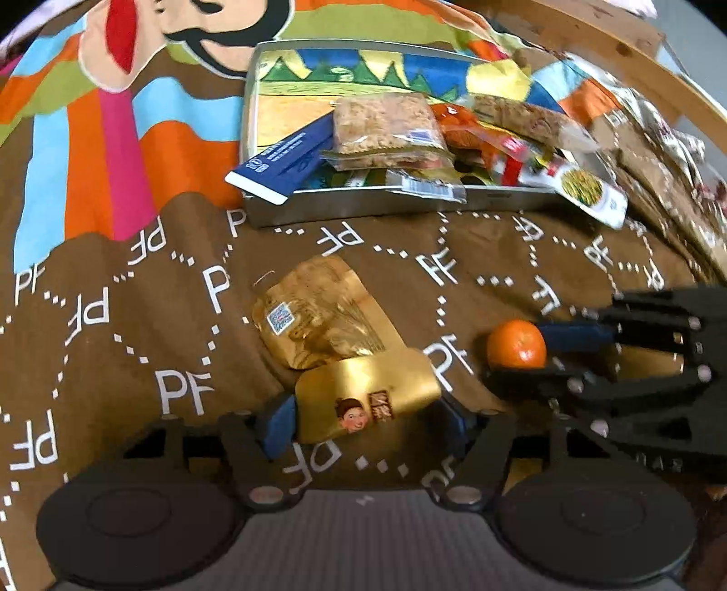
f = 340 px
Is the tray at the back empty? No, it isn't.
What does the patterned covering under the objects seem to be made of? It seems to be made of soft fabric.
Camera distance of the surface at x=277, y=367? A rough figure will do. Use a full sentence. The distance from the camera to the surface at x=277, y=367 is 6 inches.
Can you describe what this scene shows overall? A black gripper is holding a shiny gold packet above a brown cloth printed with white letters and colourful stripes. Behind it is a tray with a bright printed inside, filled with assorted packaged items. Another dark mechanical part with an orange ball-shaped piece reaches in from the right.
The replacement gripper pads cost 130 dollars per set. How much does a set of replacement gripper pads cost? A set of replacement gripper pads costs 130 dollars.
